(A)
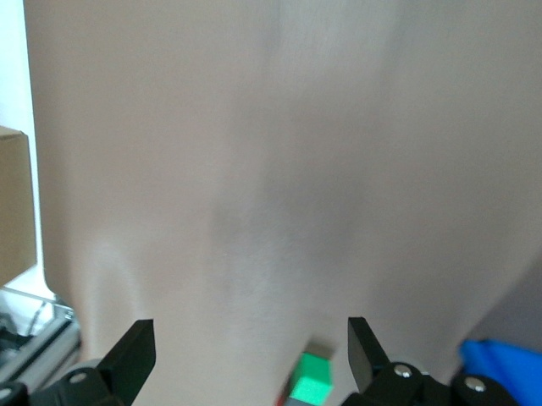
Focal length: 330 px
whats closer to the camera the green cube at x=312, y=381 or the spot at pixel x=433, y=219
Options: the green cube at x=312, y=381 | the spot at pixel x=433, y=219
the spot at pixel x=433, y=219

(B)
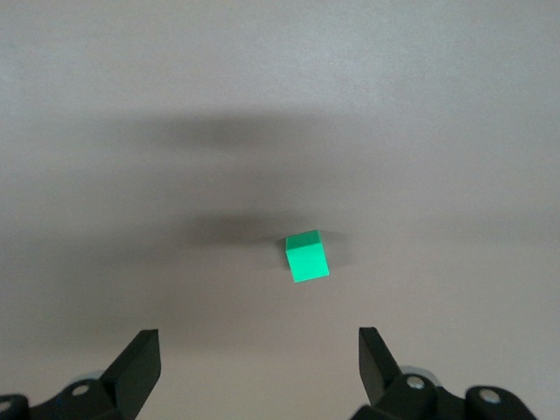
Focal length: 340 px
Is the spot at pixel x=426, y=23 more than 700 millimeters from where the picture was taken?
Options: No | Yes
No

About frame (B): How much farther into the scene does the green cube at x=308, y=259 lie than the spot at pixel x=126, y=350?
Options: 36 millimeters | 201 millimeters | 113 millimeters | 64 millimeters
201 millimeters

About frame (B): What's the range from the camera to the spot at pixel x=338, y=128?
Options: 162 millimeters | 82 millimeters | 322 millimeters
322 millimeters

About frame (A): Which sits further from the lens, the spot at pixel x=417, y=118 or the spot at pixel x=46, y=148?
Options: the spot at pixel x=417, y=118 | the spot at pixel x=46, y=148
the spot at pixel x=46, y=148

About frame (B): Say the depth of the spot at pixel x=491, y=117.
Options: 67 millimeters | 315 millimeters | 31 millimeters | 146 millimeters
315 millimeters

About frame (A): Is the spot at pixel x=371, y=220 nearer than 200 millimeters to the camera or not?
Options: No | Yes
No

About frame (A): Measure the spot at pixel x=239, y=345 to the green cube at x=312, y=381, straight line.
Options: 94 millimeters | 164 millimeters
94 millimeters

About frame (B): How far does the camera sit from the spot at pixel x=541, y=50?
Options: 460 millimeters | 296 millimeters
296 millimeters

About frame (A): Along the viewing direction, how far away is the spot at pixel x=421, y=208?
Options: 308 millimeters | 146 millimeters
308 millimeters

